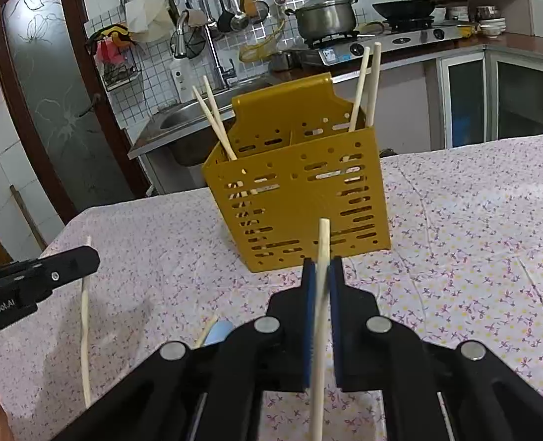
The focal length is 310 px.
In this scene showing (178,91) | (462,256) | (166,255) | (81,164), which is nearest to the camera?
(462,256)

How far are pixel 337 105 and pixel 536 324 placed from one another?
27.7cm

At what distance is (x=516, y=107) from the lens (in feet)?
3.220

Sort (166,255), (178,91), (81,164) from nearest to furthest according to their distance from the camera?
(166,255) < (178,91) < (81,164)

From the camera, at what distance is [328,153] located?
9.45 inches

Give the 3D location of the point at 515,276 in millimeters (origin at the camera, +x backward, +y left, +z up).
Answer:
(-201, -208, -56)

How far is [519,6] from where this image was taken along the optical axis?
0.975 m

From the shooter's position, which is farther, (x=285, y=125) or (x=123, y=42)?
(x=123, y=42)

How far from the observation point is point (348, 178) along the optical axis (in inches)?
9.93

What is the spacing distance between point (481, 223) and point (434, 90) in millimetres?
1081

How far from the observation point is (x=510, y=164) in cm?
31.1

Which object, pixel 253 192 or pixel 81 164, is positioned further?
pixel 81 164

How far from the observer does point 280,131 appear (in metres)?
0.311

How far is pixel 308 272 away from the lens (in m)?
0.113

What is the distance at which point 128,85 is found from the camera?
4.256ft

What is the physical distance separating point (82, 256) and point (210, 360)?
152 mm

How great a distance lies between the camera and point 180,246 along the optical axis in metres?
0.407

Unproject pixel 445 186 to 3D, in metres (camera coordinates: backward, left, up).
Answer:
(-0.325, -0.208, 0.038)

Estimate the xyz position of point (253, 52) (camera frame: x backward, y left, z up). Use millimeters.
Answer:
(-1291, 108, 786)

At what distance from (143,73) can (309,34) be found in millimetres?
824

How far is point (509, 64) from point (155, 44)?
1.645m

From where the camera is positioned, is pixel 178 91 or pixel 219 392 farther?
pixel 178 91

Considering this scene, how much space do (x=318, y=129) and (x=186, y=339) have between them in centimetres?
25.2
